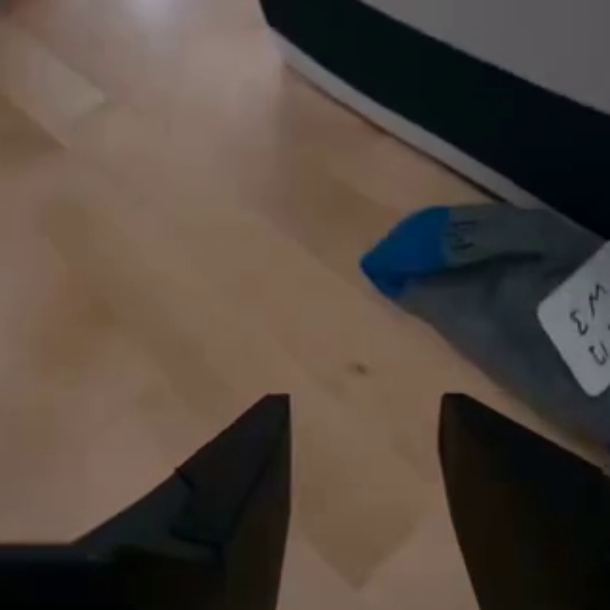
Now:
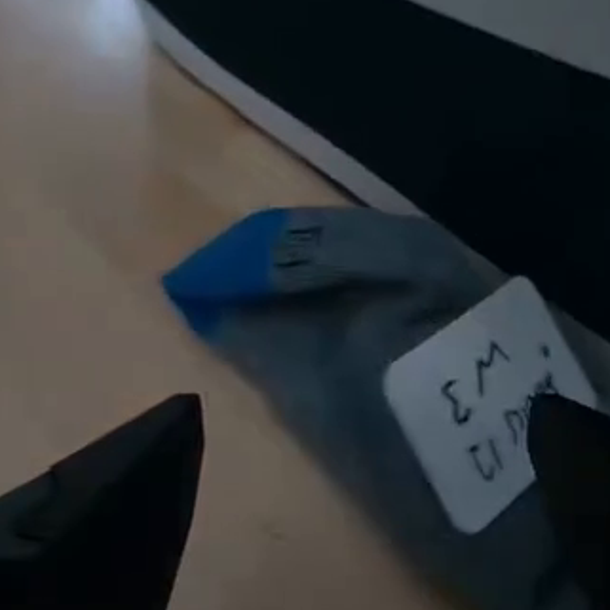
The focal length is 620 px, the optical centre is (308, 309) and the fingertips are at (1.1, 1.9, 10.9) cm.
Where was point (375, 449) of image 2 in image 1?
[524, 357]
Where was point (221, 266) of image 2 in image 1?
[406, 251]
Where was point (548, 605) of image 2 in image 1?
out of view
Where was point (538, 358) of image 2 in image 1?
out of view
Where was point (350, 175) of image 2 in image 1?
[477, 172]
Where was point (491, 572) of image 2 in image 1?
[607, 417]
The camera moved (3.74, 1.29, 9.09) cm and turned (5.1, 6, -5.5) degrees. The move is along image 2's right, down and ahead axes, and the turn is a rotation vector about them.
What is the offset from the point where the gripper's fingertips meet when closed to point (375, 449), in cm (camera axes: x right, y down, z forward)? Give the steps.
In image 1: (524, 357)
Lens distortion: small
Corrected for the turn = (524, 357) rotated by (-5.1, -6, 5.5) degrees = (448, 428)
Shift in x = 448 - 375 = 73 px
Pixels from centre = 448 - 308 = 140 px
Depth = (focal length * move right - pixels from centre * move ahead) / shift = (620 * 3.74 - 140 * 9.09) / 73 = (2318.8 - 1272.6) / 73 = 1046.2 / 73 = 14.3 cm
Right of the camera = (x - centre x) * depth / focal length = (375 - 308) * 14.3 / 620 = 1.5 cm
Down from the camera = (y - centre y) * depth / focal length = (449 - 309) * 14.3 / 620 = 3.2 cm
Offset = (right, down, depth) - fingertips = (1.5, 3.2, 14.3) - (1.1, 1.9, 10.9) = (0.4, 1.3, 3.4) cm
Is that point where the fingertips would close? no
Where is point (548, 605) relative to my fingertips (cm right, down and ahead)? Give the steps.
In image 1: out of view, so can't triangulate
Estimated depth ~ 12.9 cm
Right of the camera = (x - centre x) * depth / focal length = (548 - 308) * 12.9 / 620 = 5.0 cm
Down from the camera = (y - centre y) * depth / focal length = (605 - 309) * 12.9 / 620 = 6.2 cm
Offset = (right, down, depth) - fingertips = (5.0, 6.2, 12.9) - (1.1, 1.9, 10.9) = (3.9, 4.3, 2.0) cm
Is that point where the fingertips would close? no
